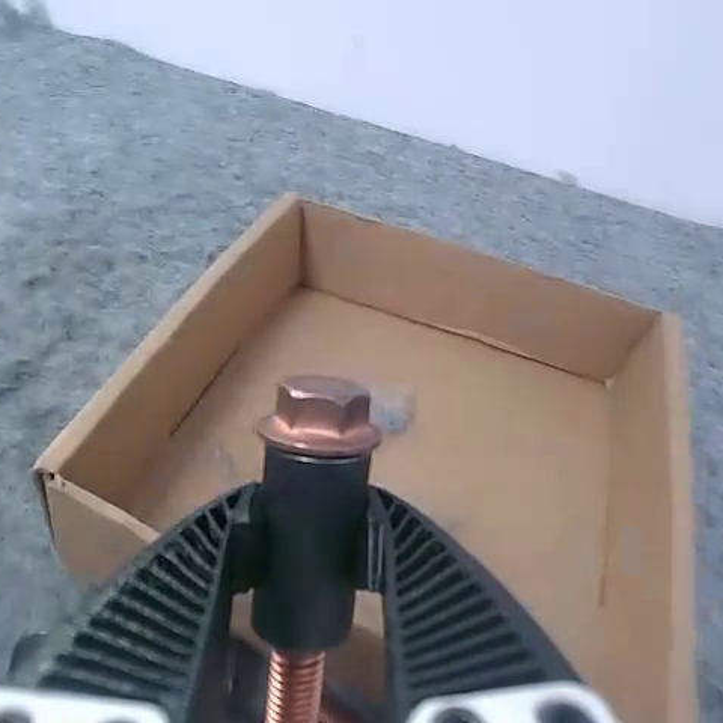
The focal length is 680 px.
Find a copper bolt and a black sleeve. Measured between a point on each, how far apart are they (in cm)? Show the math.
Copper bolt: pixel (320, 414), depth ≈ 11.2 cm
Black sleeve: pixel (306, 565), depth ≈ 11.3 cm
Difference across the image ≈ 2.5 cm
Depth difference = 11.3 − 11.2 = 0.1 cm
Distance = √(difference across the image² + depth difference²) = √(2.5² + 0.1²) = 2.5 cm
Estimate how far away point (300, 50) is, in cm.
49.0
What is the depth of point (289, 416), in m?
0.114
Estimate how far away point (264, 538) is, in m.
0.115
